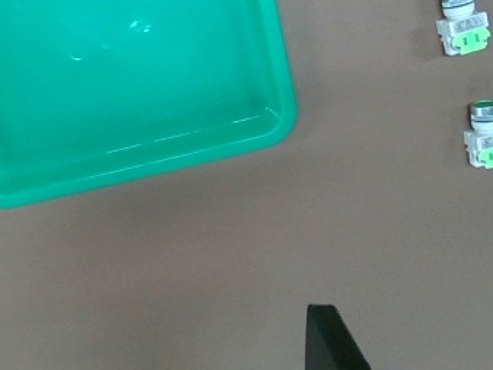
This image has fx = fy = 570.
Vertical offset of the green tray @ (96, 37) w.r.t. gripper axis, gripper frame. In inches, please. Up: 3.7 in
State the lateral offset of the green tray @ (96, 37) with respect to the gripper tips. In inches, please. Left: 2.7 in
What is the distance between the camera and the green tray @ (96, 37) in inches? 21.8 in
